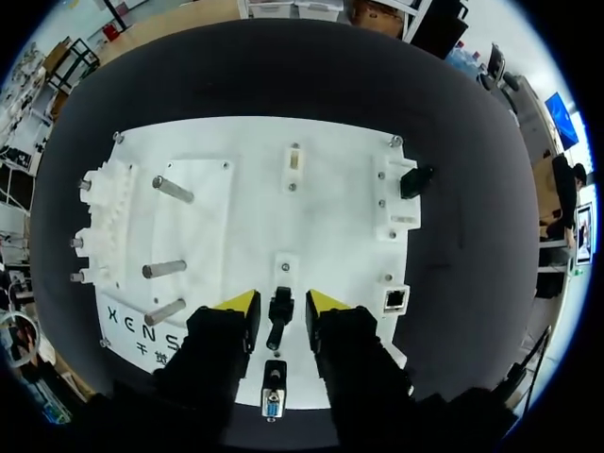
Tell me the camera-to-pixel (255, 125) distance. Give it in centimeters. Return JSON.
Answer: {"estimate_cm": 14.7}
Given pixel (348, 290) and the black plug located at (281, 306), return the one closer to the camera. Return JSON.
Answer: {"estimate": "black plug located at (281, 306)"}
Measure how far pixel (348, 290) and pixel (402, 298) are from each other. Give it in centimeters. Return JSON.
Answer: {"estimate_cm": 4.1}
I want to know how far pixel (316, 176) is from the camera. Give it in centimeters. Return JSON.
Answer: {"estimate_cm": 14.3}
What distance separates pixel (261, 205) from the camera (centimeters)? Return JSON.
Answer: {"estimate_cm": 14.0}
